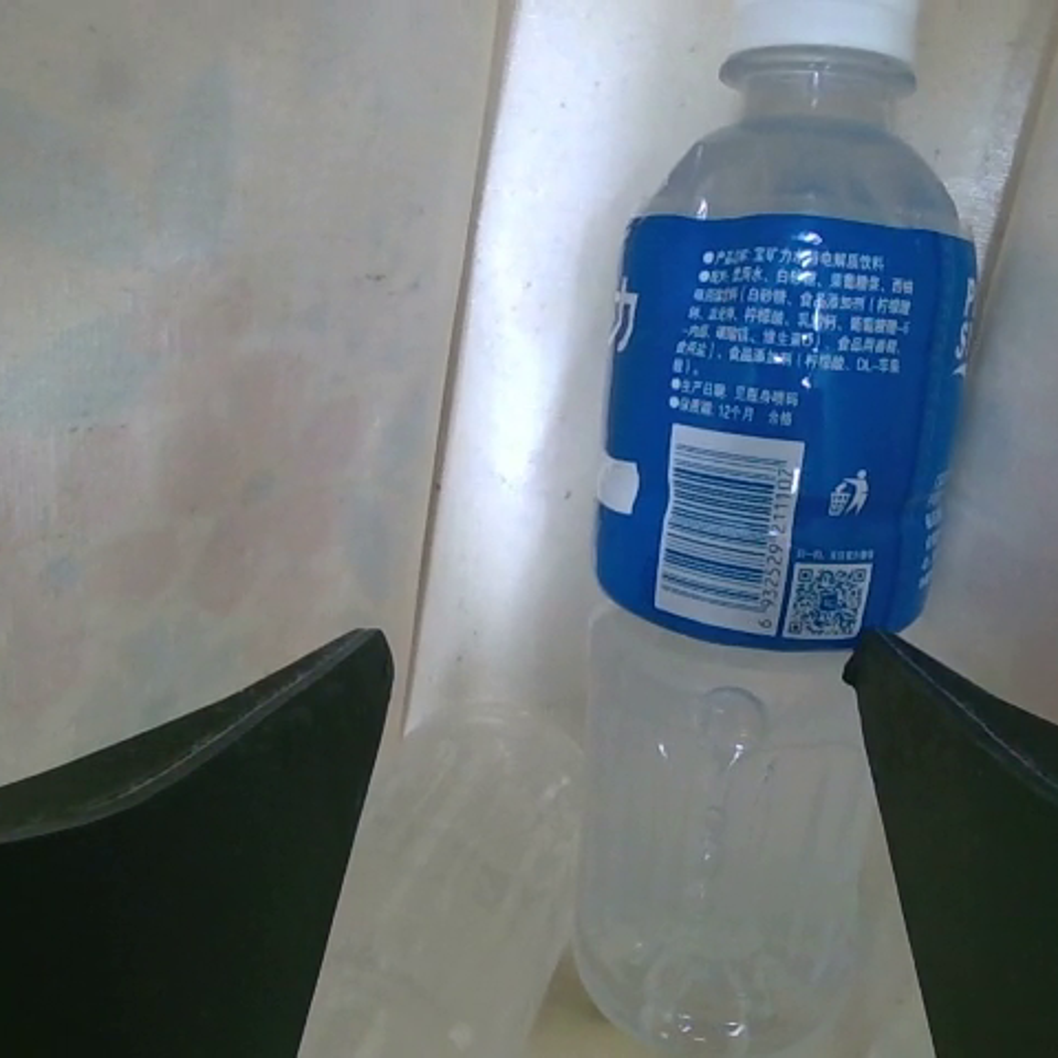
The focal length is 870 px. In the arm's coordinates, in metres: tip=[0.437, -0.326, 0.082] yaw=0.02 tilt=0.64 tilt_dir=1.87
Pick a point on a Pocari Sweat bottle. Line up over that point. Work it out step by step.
Pocari Sweat bottle: pixel (790, 342)
Spot straight below the gripper: (633, 625)
Gap right in the picture ≈ 0.028 m
Gap up in the picture ≈ 0.051 m
Picture right, in the arm's axes = (cos(yaw), sin(yaw)) = (cos(0.02), sin(0.02)) = (1.000, 0.020)
Picture up, in the arm's axes = (-sin(yaw), cos(yaw)) = (-0.020, 1.000)
Move = gap right × picture right + gap up × picture up = 0.028 × (1.000, 0.020) + 0.051 × (-0.020, 1.000) = (0.027, 0.052) m
New position = tip + move = (0.437, -0.326) + (0.027, 0.052) = (0.464, -0.274) m
Distance to move = √(0.027² + 0.052²) = 0.059 m
Lined up before moving (within 0.02 m)? 0.059 ≥ 0.02, so no
